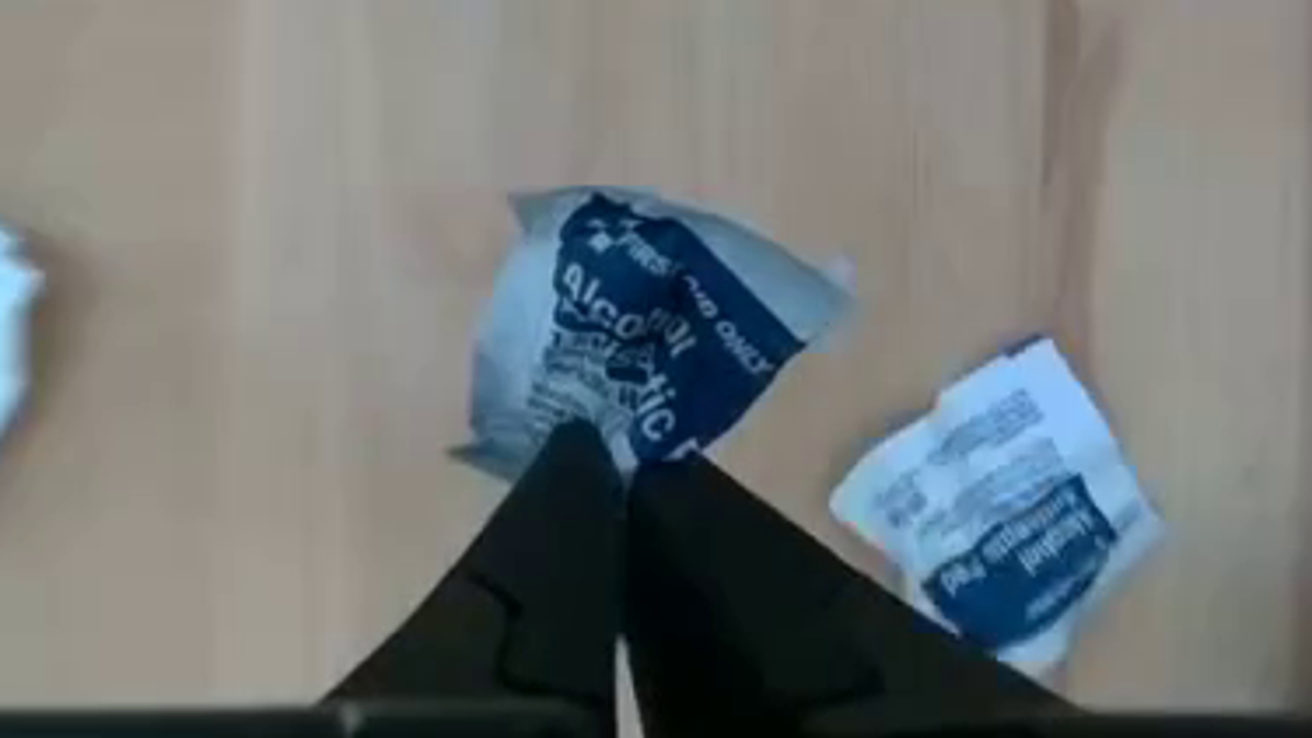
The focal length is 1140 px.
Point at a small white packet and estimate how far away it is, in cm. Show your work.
Pixel: (995, 498)
Endpoints: (927, 413), (1097, 599)
Apparent size = sqrt((1097 - 927)**2 + (599 - 413)**2) = 252 px
Actual size ~ 4.3 cm
Distance = focal length * actual size / apparent size = 1140 * 4.3 / 252 = 19.5 cm
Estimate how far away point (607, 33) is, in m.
0.19
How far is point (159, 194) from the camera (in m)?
0.19
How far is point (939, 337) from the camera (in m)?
0.19
